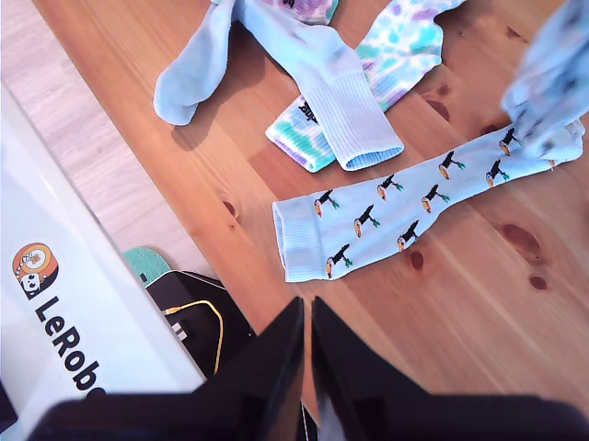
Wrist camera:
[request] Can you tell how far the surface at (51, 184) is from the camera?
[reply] About 39.4 cm.
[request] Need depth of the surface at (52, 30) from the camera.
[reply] 49.1 cm or so.
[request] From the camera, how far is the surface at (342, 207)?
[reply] It's about 38.2 cm away.
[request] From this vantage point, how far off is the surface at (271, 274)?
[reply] It's about 36.9 cm away.
